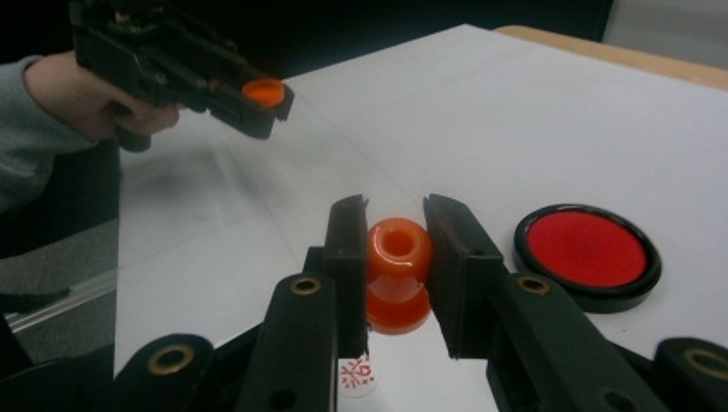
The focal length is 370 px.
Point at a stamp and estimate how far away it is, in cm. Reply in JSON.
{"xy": [397, 275], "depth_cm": 8.4}
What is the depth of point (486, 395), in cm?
15.9
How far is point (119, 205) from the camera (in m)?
0.308
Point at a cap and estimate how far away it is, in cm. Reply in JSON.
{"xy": [263, 88], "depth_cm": 24.5}
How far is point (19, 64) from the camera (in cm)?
24.6
